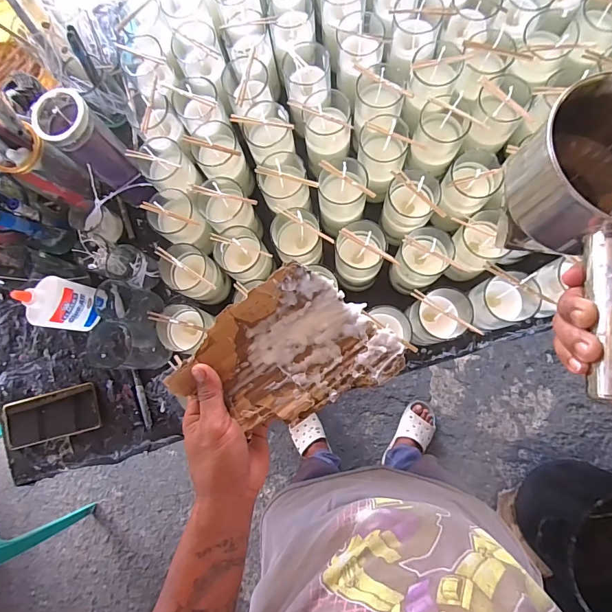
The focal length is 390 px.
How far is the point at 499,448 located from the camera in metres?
1.20

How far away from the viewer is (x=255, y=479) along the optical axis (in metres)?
0.34

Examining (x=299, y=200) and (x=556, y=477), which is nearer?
(x=299, y=200)

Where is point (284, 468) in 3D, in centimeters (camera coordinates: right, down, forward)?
(-7.3, 52.5, 123.0)

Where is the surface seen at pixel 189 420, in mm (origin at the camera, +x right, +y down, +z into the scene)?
(-106, 104, 348)

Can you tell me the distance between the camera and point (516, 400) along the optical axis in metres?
1.21

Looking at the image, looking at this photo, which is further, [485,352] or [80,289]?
[485,352]

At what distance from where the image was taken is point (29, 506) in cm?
122.3

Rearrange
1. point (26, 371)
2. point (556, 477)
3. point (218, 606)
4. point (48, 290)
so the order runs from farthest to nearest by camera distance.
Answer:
point (556, 477)
point (26, 371)
point (48, 290)
point (218, 606)

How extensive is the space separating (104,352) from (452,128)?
2.115 feet

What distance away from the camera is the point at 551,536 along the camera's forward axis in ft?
2.98

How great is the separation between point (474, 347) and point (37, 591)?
1.55 m

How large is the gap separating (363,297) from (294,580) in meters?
0.40

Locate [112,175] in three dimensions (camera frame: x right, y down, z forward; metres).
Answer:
(-0.299, -0.200, 0.598)

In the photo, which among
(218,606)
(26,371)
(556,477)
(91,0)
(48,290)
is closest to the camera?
(218,606)

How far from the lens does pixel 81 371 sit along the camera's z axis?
25.10 inches

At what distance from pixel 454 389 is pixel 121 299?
1.01 m

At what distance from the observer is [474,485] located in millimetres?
1184

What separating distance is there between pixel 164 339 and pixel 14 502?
1207 millimetres

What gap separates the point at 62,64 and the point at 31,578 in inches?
58.31

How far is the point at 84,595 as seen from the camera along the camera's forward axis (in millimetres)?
1185

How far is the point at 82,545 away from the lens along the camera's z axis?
3.973 feet

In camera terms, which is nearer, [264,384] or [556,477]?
[264,384]
